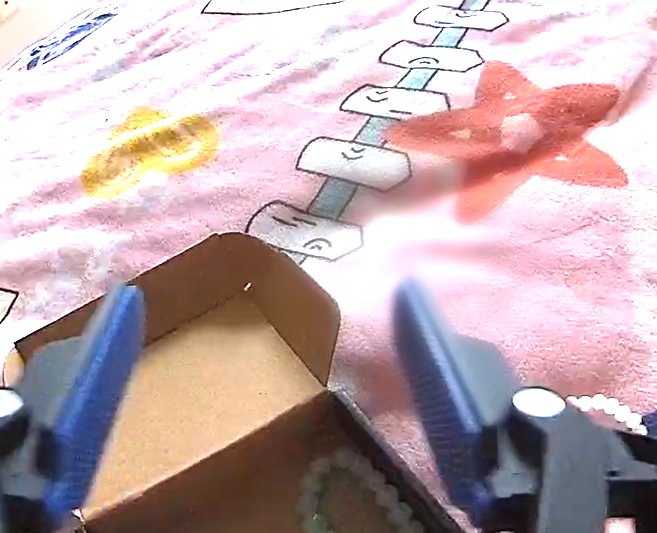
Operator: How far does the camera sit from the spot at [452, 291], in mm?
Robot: About 328 mm
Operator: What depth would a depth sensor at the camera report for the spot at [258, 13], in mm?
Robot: About 565 mm
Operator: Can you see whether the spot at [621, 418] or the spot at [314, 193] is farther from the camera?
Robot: The spot at [314, 193]
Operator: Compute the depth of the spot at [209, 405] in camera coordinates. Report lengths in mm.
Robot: About 300 mm
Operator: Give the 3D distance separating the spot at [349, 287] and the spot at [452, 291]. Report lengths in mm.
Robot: About 61 mm
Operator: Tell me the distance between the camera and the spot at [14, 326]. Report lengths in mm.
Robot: About 380 mm
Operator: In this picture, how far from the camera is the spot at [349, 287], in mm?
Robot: About 347 mm
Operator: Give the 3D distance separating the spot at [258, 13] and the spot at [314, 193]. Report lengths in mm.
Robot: About 275 mm
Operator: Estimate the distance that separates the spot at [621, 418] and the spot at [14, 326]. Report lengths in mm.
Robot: About 390 mm
